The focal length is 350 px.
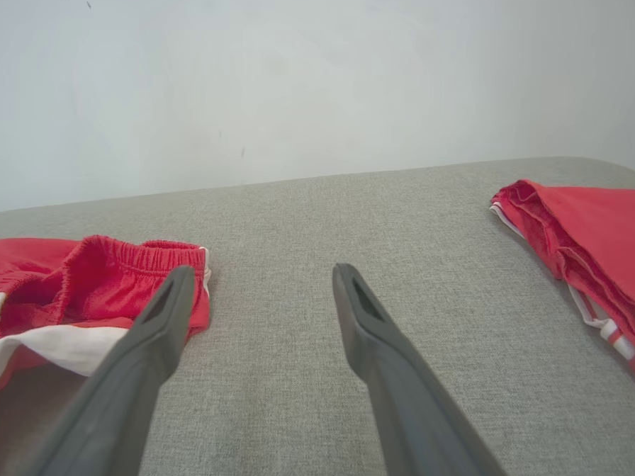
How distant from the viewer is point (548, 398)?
17.6 centimetres

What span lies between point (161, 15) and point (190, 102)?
0.122 metres

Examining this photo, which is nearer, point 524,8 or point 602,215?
point 602,215

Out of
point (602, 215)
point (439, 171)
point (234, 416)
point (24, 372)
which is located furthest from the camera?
point (439, 171)

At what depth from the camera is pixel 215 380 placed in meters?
0.187

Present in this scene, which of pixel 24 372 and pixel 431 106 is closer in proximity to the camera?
pixel 24 372

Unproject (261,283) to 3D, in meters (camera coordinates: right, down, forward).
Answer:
(-0.041, 0.034, 0.252)

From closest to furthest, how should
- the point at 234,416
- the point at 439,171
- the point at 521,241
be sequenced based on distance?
the point at 234,416, the point at 521,241, the point at 439,171

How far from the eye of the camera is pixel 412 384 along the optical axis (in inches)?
2.79

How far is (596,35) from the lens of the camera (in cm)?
54.3

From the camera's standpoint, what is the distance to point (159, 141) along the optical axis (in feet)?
1.921

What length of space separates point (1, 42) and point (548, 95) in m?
0.860

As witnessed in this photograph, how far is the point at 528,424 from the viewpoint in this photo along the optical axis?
0.166 meters

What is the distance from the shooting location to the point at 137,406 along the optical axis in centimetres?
6.2

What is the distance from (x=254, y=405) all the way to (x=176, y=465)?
47 mm

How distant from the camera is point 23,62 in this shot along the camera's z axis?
0.513 meters

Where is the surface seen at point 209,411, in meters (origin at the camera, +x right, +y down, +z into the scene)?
(-0.057, 0.093, 0.172)

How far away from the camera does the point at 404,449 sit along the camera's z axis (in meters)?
0.062

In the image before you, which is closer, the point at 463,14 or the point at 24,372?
the point at 24,372

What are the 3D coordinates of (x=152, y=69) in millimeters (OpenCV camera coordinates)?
(-259, -267, 533)

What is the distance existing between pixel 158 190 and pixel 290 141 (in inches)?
10.44

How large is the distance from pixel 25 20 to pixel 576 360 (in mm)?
766

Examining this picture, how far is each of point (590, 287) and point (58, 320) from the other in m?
0.310
